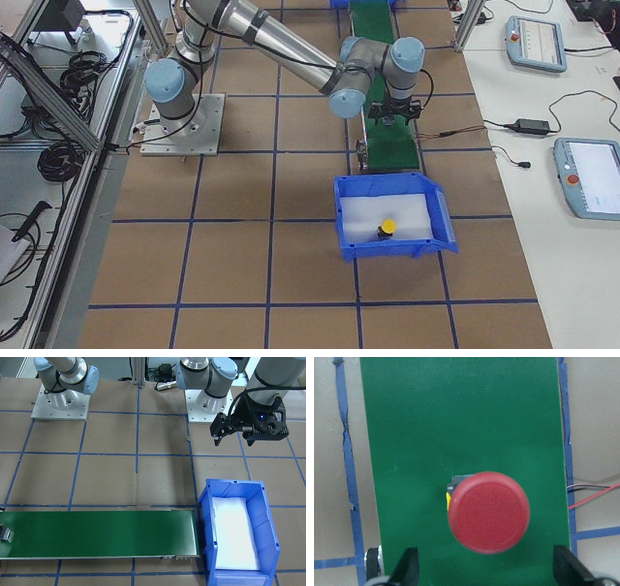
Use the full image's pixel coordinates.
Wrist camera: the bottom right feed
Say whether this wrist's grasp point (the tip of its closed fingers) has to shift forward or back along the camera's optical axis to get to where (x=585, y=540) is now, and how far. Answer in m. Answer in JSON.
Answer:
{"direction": "forward", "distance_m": 0.094}

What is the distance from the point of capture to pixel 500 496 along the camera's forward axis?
13.1 centimetres

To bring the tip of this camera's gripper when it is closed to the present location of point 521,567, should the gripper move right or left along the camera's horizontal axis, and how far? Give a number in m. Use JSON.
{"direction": "right", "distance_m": 0.031}

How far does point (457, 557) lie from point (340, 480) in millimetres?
152

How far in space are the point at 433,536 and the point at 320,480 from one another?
0.149 metres

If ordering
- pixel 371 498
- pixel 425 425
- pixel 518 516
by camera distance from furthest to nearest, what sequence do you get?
1. pixel 371 498
2. pixel 425 425
3. pixel 518 516

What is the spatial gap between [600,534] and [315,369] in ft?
1.180

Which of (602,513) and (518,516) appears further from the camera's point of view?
(602,513)

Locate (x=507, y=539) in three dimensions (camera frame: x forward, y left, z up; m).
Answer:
(0.133, -0.024, -0.041)

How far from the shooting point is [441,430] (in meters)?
0.168

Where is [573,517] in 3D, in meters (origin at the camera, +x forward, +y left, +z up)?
(0.251, -0.120, -0.052)

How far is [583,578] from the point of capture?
0.109 m

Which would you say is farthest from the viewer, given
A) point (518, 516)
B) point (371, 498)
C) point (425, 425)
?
point (371, 498)

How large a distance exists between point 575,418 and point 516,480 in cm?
12.7

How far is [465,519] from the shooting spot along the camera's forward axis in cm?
13.1

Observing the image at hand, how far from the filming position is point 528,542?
6.96 inches

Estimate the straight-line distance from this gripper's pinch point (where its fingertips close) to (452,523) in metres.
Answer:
0.042

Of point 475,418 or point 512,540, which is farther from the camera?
point 475,418

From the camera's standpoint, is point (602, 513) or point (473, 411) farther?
point (602, 513)

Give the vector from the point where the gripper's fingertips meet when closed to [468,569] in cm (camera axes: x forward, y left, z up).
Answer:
(1.5, 1.1, -2.0)

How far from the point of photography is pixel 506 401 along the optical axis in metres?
0.170

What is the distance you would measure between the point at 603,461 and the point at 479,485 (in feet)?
0.619

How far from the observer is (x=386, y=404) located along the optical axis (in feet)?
0.538

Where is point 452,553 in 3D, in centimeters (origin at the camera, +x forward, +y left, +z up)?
(17.4, 1.2, -6.5)

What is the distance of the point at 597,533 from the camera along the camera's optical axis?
0.254m

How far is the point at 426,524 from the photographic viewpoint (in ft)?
0.562

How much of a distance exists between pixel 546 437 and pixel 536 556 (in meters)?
0.095
